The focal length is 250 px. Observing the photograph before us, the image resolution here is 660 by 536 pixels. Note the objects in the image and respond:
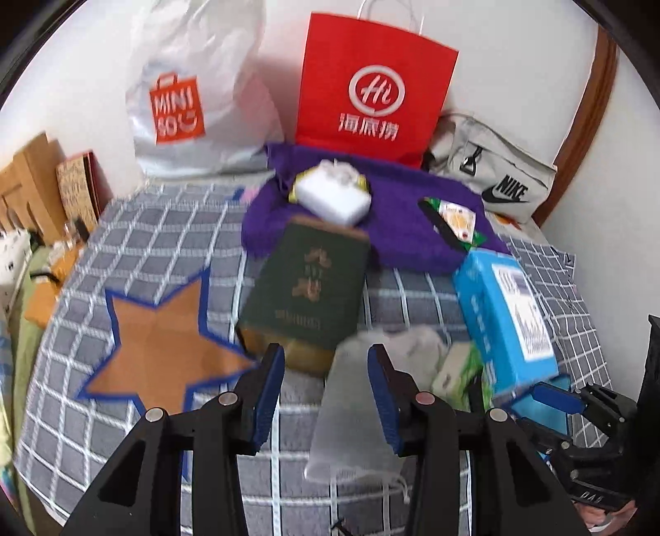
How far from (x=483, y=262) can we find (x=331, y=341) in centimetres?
19.7

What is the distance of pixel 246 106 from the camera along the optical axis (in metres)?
0.260

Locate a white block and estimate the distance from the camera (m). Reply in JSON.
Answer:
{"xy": [334, 198], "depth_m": 0.272}

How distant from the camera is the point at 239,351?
0.664 feet

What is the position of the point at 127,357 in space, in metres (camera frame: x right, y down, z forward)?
(-0.182, 0.065, 0.173)

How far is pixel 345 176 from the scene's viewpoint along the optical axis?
0.933 feet

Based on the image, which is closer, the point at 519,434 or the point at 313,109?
the point at 519,434

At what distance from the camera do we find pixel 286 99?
0.382 metres

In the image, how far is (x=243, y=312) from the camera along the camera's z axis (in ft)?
0.527

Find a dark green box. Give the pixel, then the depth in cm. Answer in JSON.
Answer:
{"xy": [309, 289], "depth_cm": 17.6}

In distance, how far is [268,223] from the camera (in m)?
0.244

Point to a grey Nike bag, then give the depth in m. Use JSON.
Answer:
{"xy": [495, 177], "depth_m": 0.373}

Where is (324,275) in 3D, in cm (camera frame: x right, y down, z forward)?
(-0.1, -0.8, 18.6)

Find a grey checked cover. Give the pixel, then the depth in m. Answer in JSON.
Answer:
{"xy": [144, 256], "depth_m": 0.240}

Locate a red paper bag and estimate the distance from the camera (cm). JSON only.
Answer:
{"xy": [371, 87], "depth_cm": 28.5}

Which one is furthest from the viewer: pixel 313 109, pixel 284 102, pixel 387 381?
pixel 284 102

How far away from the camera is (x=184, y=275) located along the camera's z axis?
236 mm

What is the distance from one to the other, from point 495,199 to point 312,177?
0.380 metres

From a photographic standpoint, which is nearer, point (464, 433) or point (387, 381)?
point (464, 433)

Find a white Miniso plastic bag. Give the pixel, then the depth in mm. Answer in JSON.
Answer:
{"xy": [194, 91], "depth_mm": 207}

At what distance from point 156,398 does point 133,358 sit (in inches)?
1.80

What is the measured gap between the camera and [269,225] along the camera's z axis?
24.3 cm

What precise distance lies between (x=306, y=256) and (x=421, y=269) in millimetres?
153
